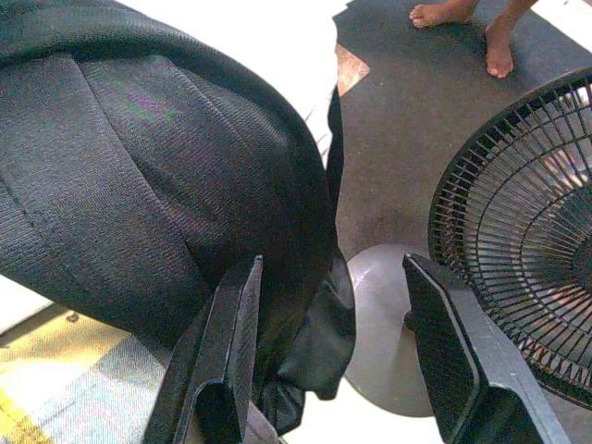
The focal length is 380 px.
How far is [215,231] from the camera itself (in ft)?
0.38

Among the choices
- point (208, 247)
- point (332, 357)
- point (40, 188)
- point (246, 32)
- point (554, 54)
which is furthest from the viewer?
point (554, 54)

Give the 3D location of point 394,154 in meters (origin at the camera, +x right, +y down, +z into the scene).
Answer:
(0.207, -0.137, 0.796)

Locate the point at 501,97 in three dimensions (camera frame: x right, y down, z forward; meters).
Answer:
(0.497, -0.294, 0.900)

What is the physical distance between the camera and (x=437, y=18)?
3.122 feet

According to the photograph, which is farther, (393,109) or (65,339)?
(393,109)

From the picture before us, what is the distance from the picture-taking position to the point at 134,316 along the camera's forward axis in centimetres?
10.1

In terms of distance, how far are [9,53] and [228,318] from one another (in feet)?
0.28

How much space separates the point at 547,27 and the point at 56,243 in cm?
132.3

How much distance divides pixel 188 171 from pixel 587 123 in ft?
0.99

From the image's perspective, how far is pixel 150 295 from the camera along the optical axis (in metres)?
0.10

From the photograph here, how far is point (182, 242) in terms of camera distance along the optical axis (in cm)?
10.5

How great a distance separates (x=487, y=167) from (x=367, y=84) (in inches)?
23.14

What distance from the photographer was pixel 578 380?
349 mm

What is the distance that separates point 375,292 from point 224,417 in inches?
25.80

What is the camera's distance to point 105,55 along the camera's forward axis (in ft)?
0.34

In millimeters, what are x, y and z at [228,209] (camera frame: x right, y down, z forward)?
(-23, -3, 121)

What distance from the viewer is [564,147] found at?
0.946 feet

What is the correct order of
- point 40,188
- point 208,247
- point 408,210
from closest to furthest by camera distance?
point 40,188, point 208,247, point 408,210

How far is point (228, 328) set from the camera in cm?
7.5

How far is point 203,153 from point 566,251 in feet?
1.10

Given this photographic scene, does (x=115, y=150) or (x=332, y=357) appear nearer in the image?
(x=115, y=150)

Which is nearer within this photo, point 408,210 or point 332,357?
point 332,357
